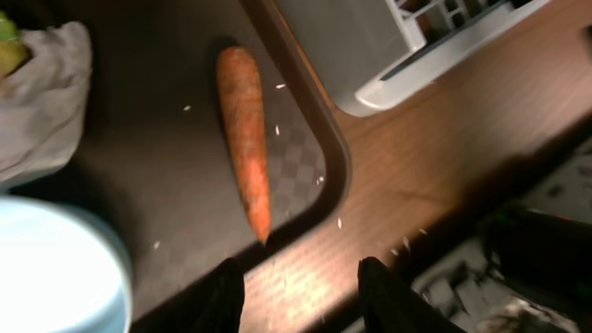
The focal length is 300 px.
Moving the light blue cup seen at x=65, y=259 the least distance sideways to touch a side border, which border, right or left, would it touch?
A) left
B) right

A)

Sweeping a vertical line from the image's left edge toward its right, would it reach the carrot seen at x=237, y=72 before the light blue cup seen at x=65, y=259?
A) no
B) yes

A)

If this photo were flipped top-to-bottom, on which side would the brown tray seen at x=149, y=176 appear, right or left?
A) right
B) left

B)

